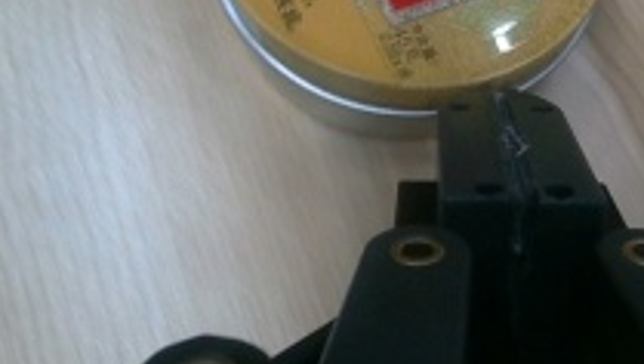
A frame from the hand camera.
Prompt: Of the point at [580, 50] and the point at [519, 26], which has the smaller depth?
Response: the point at [519, 26]

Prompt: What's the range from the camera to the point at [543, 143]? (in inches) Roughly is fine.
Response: 3 inches

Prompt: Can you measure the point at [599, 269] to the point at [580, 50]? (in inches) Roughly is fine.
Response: 3 inches

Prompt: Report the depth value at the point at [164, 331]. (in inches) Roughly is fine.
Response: 5 inches

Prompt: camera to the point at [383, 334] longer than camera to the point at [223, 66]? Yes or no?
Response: no

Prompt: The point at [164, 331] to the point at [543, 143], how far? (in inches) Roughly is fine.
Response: 3 inches

